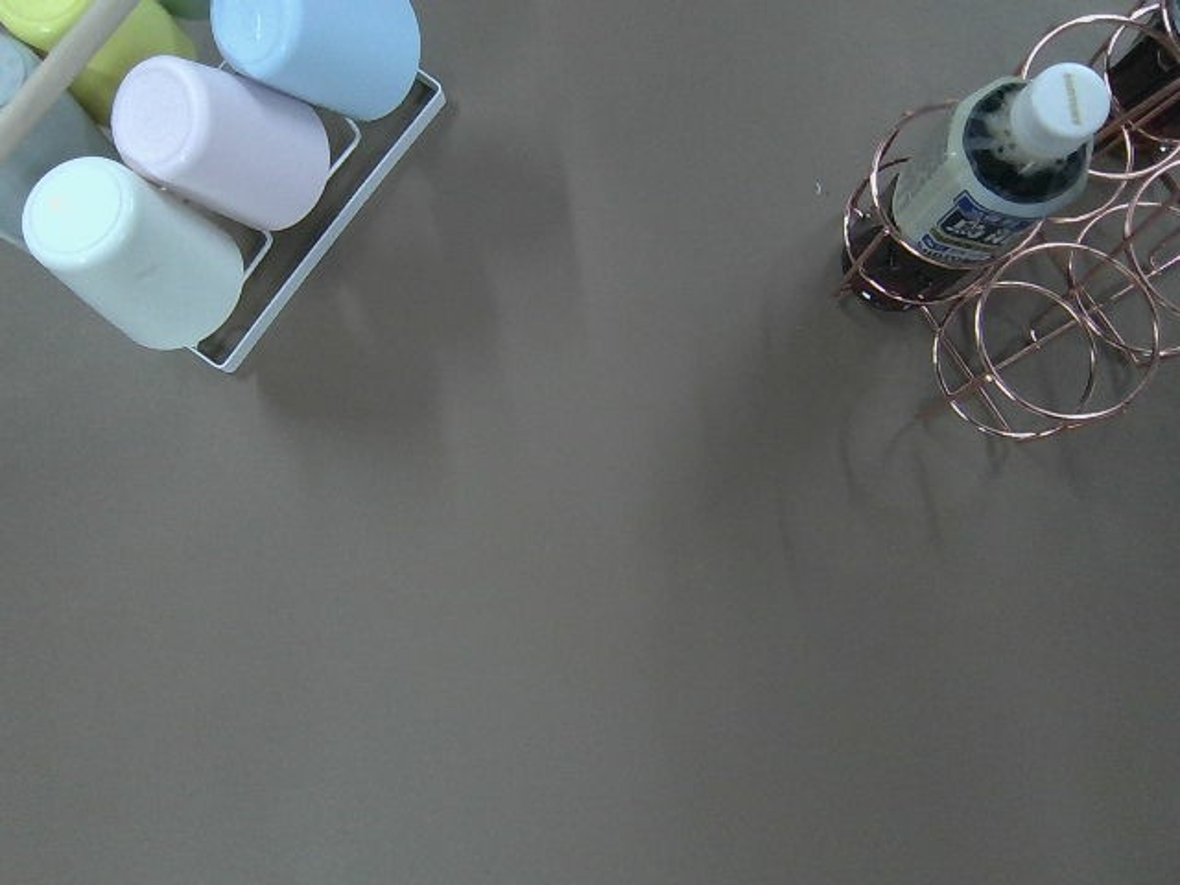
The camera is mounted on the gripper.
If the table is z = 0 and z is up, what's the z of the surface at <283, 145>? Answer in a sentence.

It's 11.2 cm up.

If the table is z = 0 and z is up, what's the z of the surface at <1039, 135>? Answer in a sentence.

Its height is 20.0 cm.

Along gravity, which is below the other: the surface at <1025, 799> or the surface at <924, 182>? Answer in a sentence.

It's the surface at <1025, 799>.

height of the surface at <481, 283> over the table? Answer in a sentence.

It's 0.0 cm up.

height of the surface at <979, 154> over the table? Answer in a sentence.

It's 17.1 cm up.

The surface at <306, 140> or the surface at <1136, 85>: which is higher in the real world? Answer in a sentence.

The surface at <306, 140> is higher.

